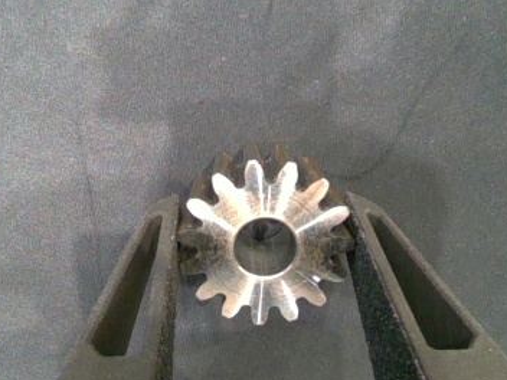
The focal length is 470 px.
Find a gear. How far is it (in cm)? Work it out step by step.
Position in the image: (267, 239)
Edge pixels: (253, 157), (278, 308)
Apparent size = sqrt((278 - 253)^2 + (308 - 157)^2) = 153 px
Physical size ≈ 3.8 cm
Depth = focal length * physical size / apparent size = 470 * 3.8 / 153 = 11.7 cm
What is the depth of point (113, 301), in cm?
8.7
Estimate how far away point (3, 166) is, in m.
0.130
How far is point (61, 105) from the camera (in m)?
0.123
